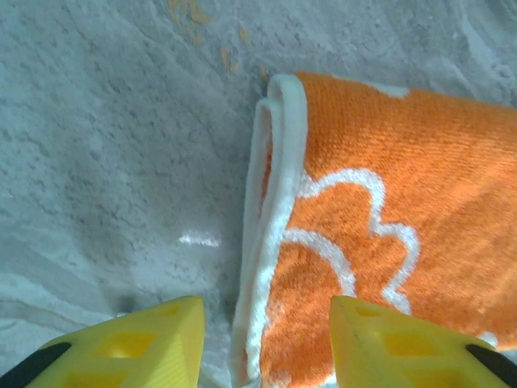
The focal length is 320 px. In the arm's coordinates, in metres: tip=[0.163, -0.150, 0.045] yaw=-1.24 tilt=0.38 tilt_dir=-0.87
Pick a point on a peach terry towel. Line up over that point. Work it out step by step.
Peach terry towel: pixel (381, 190)
Spot straight below the gripper: (250, 283)
Offset right in the image ~ 0.049 m
Offset up in the image ~ 0.029 m
Image right, in the arm's axes = (cos(yaw), sin(yaw)) = (cos(-1.24), sin(-1.24)) = (0.325, -0.946)
Image up, in the arm's axes = (-sin(yaw), cos(yaw)) = (0.946, 0.325)
Move = offset right * image right + offset up * image up = 0.049 * (0.325, -0.946) + 0.029 * (0.946, 0.325) = (0.043, -0.037) m
New position = tip + move = (0.163, -0.150) + (0.043, -0.037) = (0.206, -0.187) m
Distance to move = sqrt(0.043**2 + (-0.037)**2) = 0.057 m
Already lined up (within 0.02 m)? 0.057 >= 0.02, so no
